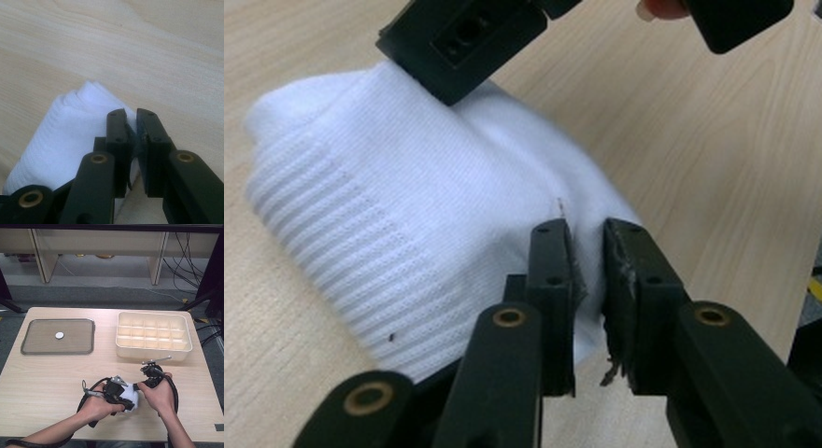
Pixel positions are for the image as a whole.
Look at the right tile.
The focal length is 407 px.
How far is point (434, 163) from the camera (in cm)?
9.9
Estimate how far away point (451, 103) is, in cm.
10.5
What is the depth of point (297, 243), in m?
0.096
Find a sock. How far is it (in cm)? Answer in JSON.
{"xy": [410, 213], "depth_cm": 9.5}
